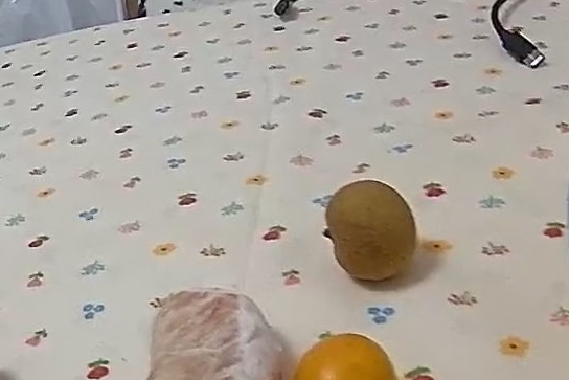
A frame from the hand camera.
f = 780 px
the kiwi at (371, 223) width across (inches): 0.9
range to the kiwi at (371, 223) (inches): 8.2
